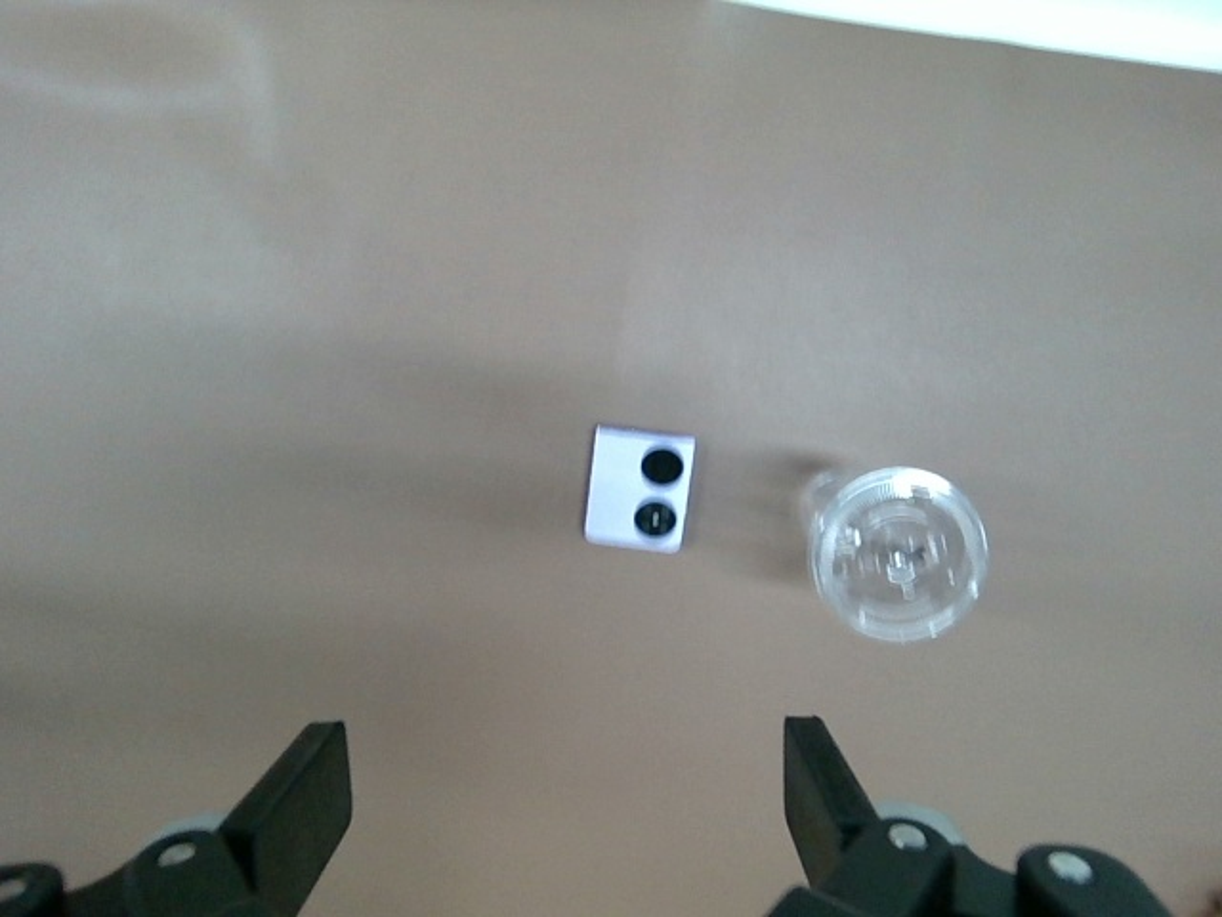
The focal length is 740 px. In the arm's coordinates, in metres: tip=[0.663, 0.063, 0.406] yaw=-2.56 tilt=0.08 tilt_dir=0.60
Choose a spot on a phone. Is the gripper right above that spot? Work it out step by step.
Phone: pixel (638, 491)
Going straight down, the gripper lands at: (639, 478)
Offset right in the picture ≈ 0.000 m
Offset up in the picture ≈ -0.009 m
Picture right, in the arm's axes = (cos(yaw), sin(yaw)) = (cos(-2.56), sin(-2.56)) = (-0.836, -0.549)
Picture up, in the arm's axes = (-sin(yaw), cos(yaw)) = (0.549, -0.836)
Move = offset right · picture right + offset up · picture up = 0.000 · (-0.836, -0.549) + (-0.009) · (0.549, -0.836) = (-0.005, 0.008) m
Target = tip + move = (0.663, 0.063) + (-0.005, 0.008) = (0.658, 0.071) m
Length of the move = √((-0.005)² + 0.008²) = 0.009 m
Lined up (within 0.02 m)? 0.009 < 0.02, so yes
